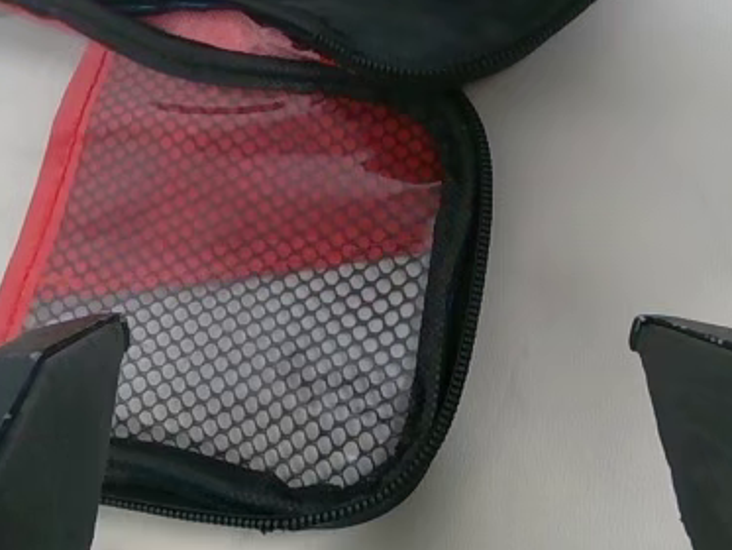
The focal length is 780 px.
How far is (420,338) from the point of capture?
175mm

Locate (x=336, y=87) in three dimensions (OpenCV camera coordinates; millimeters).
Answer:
(-8, -49, 201)

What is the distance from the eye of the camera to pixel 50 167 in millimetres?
220

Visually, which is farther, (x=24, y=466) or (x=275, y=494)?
(x=275, y=494)

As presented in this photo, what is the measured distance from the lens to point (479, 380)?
169 mm

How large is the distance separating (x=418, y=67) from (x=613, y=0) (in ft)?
0.16

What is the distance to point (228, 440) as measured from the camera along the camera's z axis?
0.580 feet

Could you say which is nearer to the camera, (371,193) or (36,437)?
(36,437)

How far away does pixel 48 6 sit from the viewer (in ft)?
0.77

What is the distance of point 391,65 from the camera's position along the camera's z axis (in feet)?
0.64

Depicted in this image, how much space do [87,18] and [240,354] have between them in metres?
0.12

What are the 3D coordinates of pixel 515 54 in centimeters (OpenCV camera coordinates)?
(3.6, -5.4, 19.2)

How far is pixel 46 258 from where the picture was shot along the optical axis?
0.685 ft

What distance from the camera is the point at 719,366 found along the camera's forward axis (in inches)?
3.43

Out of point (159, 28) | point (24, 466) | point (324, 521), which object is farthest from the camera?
point (159, 28)

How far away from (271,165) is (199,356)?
0.171ft

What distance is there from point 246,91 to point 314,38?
2.4 cm

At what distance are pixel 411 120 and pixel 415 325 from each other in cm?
5.2

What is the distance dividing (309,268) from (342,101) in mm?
46

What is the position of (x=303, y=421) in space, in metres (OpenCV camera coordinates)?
(-0.014, 0.033, 0.174)

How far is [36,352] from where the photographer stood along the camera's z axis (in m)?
0.08

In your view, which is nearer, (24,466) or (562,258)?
(24,466)

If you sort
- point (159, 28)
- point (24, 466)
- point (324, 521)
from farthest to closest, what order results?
point (159, 28)
point (324, 521)
point (24, 466)
